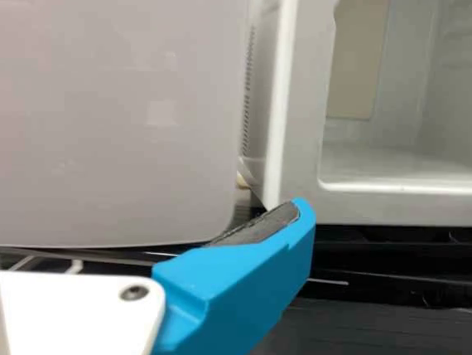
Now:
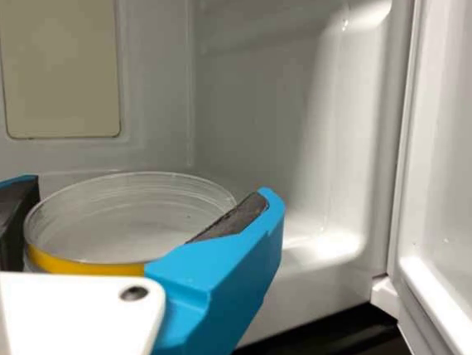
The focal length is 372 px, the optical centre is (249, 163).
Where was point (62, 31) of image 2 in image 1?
[351, 49]
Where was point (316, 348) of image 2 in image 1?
out of view
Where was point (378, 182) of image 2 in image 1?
out of view
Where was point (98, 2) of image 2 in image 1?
[376, 31]
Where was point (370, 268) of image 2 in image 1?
out of view
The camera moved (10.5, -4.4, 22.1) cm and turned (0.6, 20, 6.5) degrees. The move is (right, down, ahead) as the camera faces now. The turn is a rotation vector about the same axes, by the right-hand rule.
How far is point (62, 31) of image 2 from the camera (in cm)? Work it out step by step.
In image 1: (351, 49)
Lens distortion: small
Corrected for the turn = (351, 49) rotated by (-0.6, -20, -6.5) degrees = (206, 53)
Shift in x = 206 - 62 = 144 px
Pixels from centre = 206 - 249 = -43 px
Depth = (focal length · move right - pixels from centre · move ahead) / shift = (372 · 10.5 - (-43) · 22.1) / 144 = (3906 - (-950.3)) / 144 = 4856.3 / 144 = 33.7 cm
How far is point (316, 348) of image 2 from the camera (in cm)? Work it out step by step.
In image 1: out of view, so can't triangulate
Estimated depth ≈ 18.9 cm
